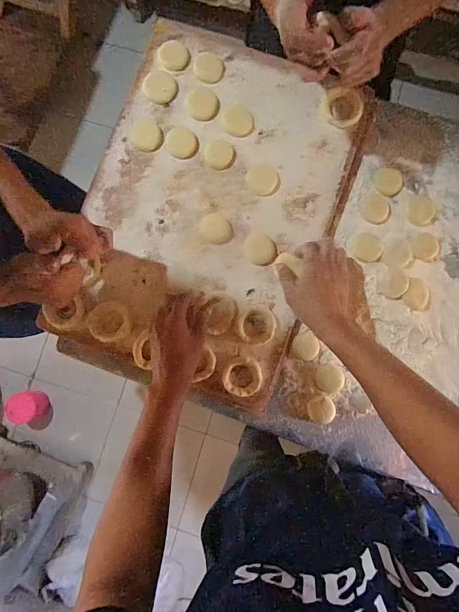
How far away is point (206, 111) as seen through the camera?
61.3cm

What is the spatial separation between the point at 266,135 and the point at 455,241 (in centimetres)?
37.4

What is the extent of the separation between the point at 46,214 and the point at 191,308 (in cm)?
25.1

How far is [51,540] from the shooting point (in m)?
1.28

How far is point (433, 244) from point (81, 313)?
0.61 m

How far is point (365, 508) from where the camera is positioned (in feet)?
1.56

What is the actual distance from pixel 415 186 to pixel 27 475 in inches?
57.83

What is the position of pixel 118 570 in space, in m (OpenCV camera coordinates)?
(-0.124, 0.295, 0.385)

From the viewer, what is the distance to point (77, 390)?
1.54m

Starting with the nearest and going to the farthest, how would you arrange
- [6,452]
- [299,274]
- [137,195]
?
1. [299,274]
2. [137,195]
3. [6,452]

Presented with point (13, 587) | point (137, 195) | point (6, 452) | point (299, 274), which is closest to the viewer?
point (299, 274)

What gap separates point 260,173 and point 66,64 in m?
1.52

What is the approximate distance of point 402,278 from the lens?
1.910 feet

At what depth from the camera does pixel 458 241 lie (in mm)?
599

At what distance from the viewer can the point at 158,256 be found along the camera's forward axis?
1.959 feet

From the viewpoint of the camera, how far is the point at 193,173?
1.995ft

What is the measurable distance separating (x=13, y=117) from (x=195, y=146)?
1.37m

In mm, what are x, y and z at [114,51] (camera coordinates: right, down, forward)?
(-545, -1210, 1644)

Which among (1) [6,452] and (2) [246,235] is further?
(1) [6,452]

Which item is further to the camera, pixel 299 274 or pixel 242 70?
pixel 242 70

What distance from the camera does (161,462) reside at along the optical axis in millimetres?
461

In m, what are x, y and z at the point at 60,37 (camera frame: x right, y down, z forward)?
(-0.743, -1.178, 1.520)

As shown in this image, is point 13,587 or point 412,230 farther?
point 13,587
